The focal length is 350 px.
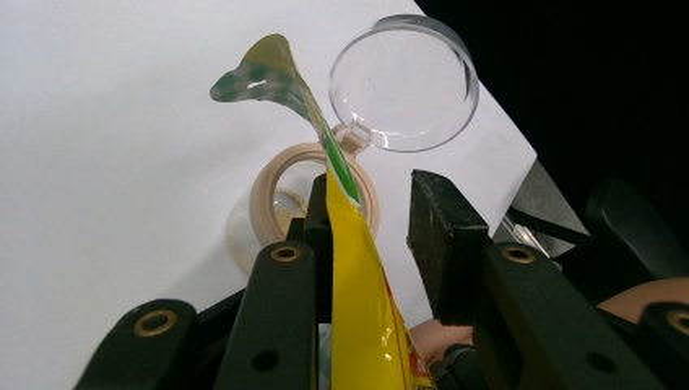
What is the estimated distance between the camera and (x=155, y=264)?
24.1cm

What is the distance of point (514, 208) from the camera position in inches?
55.94

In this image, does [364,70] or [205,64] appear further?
[205,64]

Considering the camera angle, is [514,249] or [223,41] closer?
[514,249]

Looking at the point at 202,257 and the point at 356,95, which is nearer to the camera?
the point at 356,95

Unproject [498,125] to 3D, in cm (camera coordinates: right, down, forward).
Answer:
(20.2, -9.1, 46.4)

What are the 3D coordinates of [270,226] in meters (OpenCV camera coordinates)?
(-0.041, 0.017, 0.194)

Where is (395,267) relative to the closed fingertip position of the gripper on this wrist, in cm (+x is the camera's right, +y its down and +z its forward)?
(3.8, 6.6, 22.2)

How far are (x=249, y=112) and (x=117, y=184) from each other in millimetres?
116

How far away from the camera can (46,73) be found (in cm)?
24.0

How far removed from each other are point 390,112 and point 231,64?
0.175 m

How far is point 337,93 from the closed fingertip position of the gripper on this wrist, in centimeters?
10.6

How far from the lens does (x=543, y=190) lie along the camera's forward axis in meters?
1.488

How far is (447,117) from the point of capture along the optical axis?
0.647 ft

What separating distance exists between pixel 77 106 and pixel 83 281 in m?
0.121

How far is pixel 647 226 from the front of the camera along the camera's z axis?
0.381 m

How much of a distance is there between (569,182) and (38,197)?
53.38 inches

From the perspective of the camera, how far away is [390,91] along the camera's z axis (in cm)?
20.1

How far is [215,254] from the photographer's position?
26.1 centimetres

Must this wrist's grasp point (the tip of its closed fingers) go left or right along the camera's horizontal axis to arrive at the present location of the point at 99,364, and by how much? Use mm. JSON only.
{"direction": "left", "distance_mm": 45}

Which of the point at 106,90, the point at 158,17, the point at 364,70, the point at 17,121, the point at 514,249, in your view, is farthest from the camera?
the point at 158,17

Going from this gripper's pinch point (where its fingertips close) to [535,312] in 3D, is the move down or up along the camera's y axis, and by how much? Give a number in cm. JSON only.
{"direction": "down", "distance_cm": 1.8}

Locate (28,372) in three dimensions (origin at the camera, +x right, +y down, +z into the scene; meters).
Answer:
(-0.178, 0.100, 0.198)

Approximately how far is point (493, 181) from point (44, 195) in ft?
1.400

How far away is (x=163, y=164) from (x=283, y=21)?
7.40 inches

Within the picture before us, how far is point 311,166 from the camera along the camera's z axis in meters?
0.320

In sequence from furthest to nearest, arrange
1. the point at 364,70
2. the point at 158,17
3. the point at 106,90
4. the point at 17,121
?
1. the point at 158,17
2. the point at 106,90
3. the point at 17,121
4. the point at 364,70
